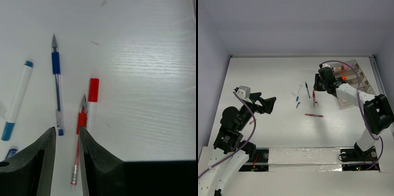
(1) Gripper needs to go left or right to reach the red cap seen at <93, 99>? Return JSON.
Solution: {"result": "right"}
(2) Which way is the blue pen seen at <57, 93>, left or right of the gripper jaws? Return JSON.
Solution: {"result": "left"}
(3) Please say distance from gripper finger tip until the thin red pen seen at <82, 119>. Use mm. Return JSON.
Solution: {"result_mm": 85}
